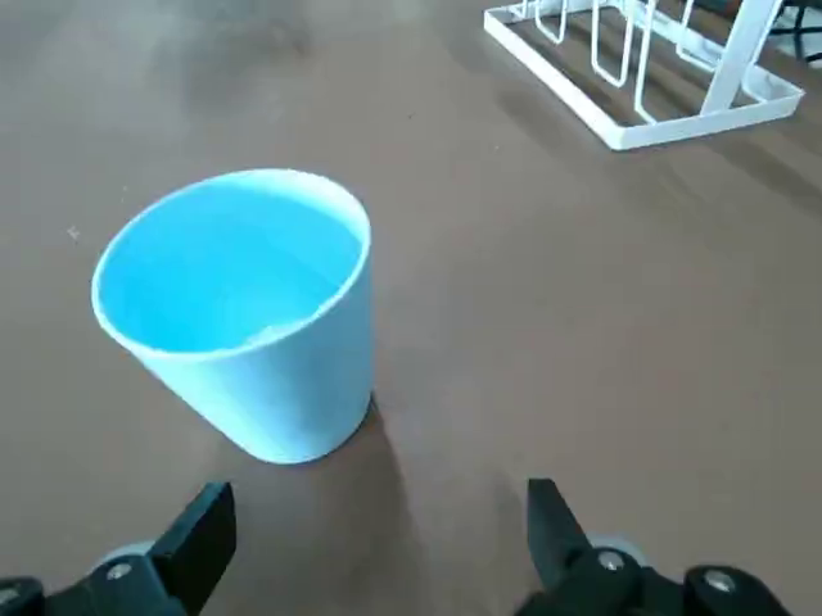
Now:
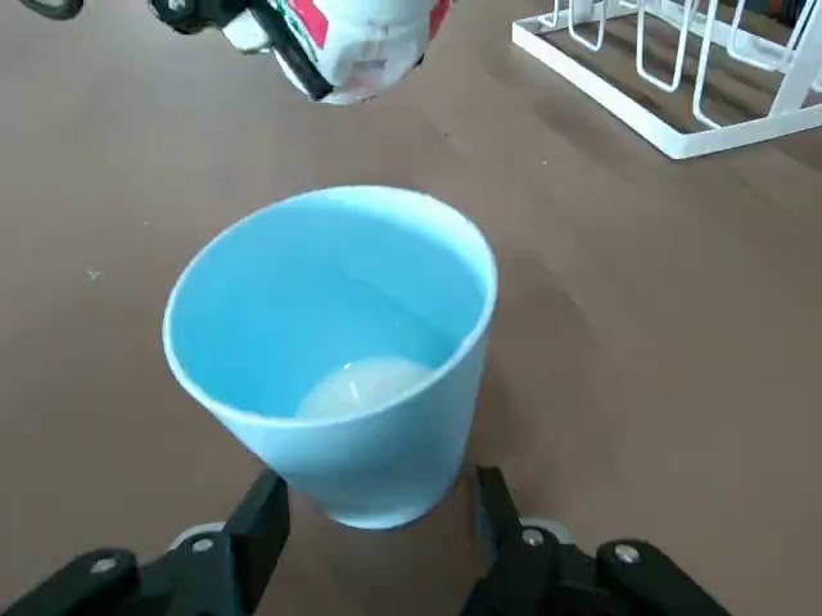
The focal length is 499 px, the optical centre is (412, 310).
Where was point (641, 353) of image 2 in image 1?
[555, 320]
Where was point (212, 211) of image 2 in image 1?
[184, 179]
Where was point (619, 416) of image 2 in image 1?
[528, 372]
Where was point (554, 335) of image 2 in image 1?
[482, 302]
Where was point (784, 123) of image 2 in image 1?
[713, 122]
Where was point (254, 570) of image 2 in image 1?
on the gripper
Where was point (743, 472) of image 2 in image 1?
[623, 420]
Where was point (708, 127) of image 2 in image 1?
[645, 122]
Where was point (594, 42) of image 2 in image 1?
[556, 35]
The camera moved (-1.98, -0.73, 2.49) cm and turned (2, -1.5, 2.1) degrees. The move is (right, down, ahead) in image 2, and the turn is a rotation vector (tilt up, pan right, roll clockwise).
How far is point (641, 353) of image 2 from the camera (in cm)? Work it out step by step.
In image 1: (555, 320)
Lens distortion: small
Corrected for the turn = (555, 320) rotated by (-2, 1.5, -2.1) degrees = (570, 332)
Disparity in x = 570 - 641 = -71 px
Pixels from centre = 570 - 412 = 158 px
Depth = (focal length * move right - pixels from centre * move ahead) / disparity = (499 * (-1.98) - 158 * 2.49) / (-71) = (-988.02 - 393.42) / (-71) = -1381.44 / (-71) = 19.5 cm
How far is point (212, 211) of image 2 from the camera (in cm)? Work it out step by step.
In image 1: (184, 179)
Lens distortion: small
Corrected for the turn = (184, 179) rotated by (-2, 1.5, -2.1) degrees = (197, 207)
Disparity in x = 197 - 212 = -15 px
Pixels from centre = 197 - 412 = -215 px
Depth = (focal length * move right - pixels from centre * move ahead) / disparity = (499 * (-1.98) - (-215) * 2.49) / (-15) = (-988.02 - (-535.35)) / (-15) = -452.67 / (-15) = 30.2 cm
